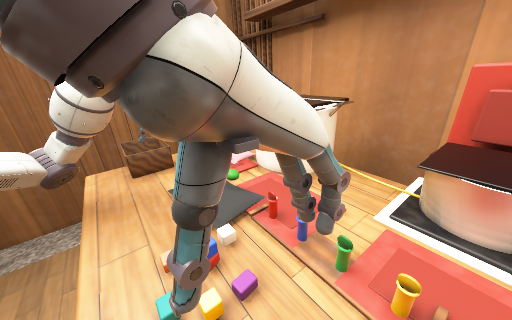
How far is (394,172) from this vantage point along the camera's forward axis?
1177 mm

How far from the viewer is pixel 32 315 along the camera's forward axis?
1.116 metres

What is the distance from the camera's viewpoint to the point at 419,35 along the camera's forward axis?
929 mm

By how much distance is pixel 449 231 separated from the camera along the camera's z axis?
0.542m

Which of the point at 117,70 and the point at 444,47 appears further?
the point at 444,47

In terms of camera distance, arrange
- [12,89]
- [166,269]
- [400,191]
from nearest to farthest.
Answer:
[166,269] → [400,191] → [12,89]

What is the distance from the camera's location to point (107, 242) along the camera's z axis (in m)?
0.601

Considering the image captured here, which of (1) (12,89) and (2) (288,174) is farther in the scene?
(1) (12,89)

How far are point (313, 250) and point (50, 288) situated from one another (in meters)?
1.702

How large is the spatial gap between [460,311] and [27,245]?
2.553m

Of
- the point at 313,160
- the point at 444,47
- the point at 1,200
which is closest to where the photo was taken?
the point at 313,160

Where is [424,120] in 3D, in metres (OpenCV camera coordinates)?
(0.833, -0.195, 1.000)

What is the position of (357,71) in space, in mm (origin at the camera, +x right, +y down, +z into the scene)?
(595, -519, 1186)

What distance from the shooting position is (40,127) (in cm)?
151.5

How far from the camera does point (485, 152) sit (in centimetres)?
60.6

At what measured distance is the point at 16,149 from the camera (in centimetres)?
147.3

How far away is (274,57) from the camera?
5.486ft

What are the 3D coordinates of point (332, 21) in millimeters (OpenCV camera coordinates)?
(462, -836, 1221)

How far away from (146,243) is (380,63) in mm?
1338

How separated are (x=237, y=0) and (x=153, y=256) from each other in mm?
2115

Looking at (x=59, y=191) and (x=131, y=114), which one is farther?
(x=59, y=191)

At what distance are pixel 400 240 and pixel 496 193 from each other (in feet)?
0.725

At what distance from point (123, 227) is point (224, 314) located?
0.456m
